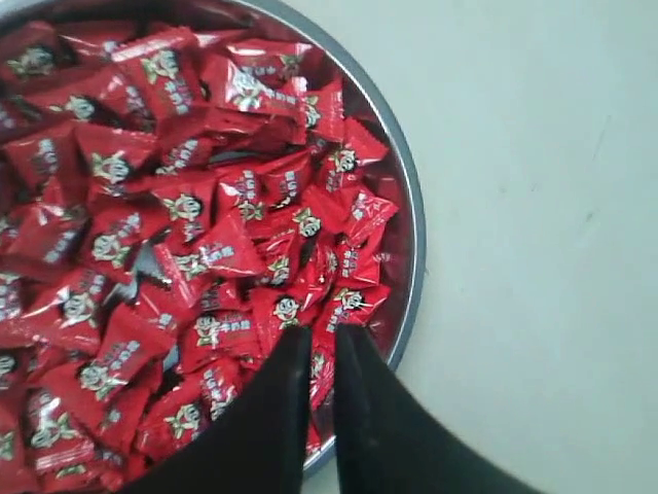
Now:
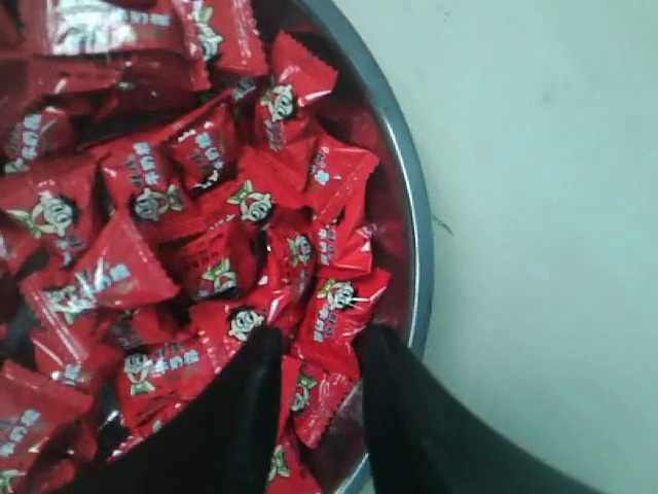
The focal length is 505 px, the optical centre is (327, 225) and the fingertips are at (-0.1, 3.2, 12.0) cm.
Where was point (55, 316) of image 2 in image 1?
[178, 273]
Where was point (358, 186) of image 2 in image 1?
[380, 225]
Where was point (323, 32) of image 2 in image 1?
[380, 123]
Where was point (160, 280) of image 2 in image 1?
[252, 261]
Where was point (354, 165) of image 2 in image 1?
[380, 209]
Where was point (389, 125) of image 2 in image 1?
[409, 187]
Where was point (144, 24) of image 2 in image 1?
[283, 101]
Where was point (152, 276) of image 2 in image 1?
[246, 258]
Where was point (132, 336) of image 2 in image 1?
[212, 300]
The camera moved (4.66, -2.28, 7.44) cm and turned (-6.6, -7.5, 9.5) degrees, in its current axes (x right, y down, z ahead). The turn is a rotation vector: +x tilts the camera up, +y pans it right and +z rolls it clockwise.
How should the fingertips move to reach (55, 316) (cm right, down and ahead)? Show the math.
Match in image 1: (178, 273)
Lens distortion: small
Without the rotation = (178, 273) rotated by (6.6, 7.5, -9.5) degrees = (253, 232)
Disparity in x = 253 - 55 = 198 px
Pixels from centre = 253 - 327 = -74 px
Depth = (focal length * move right - pixels from centre * move ahead) / disparity = (505 * 4.66 - (-74) * 7.44) / 198 = (2353.3 - (-550.56)) / 198 = 2903.86 / 198 = 14.7 cm
Right of the camera = (x - centre x) * depth / focal length = (55 - 327) * 14.7 / 505 = -7.9 cm
Down from the camera = (y - centre y) * depth / focal length = (316 - 225) * 14.7 / 505 = 2.6 cm
Offset = (right, down, depth) - fingertips = (-7.9, 2.6, 14.7) - (-0.1, 3.2, 12.0) = (-7.8, -0.6, 2.7) cm
Between the fingers? no
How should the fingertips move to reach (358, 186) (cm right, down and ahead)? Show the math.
Match in image 1: (380, 225)
Lens distortion: small
Without the rotation = (380, 225) rotated by (6.6, 7.5, -9.5) degrees = (443, 151)
Disparity in x = 443 - 358 = 85 px
Pixels from centre = 443 - 327 = 116 px
Depth = (focal length * move right - pixels from centre * move ahead) / disparity = (505 * 4.66 - 116 * 7.44) / 85 = (2353.3 - 863.04) / 85 = 1490.26 / 85 = 17.5 cm
Right of the camera = (x - centre x) * depth / focal length = (358 - 327) * 17.5 / 505 = 1.1 cm
Down from the camera = (y - centre y) * depth / focal length = (186 - 225) * 17.5 / 505 = -1.4 cm
Offset = (right, down, depth) - fingertips = (1.1, -1.4, 17.5) - (-0.1, 3.2, 12.0) = (1.2, -4.6, 5.5) cm
Between the fingers? no
